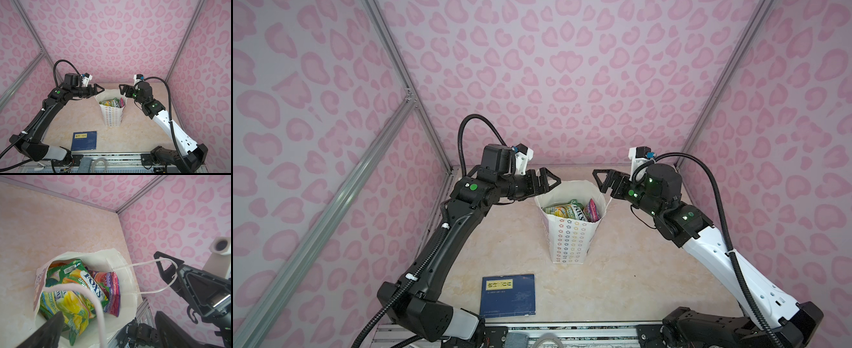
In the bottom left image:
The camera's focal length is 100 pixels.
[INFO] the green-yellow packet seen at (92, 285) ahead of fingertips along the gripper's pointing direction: 15.1cm
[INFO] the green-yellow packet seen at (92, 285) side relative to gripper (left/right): left
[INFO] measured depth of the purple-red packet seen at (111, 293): 27.9cm
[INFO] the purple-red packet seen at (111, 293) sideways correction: right: 0.9cm
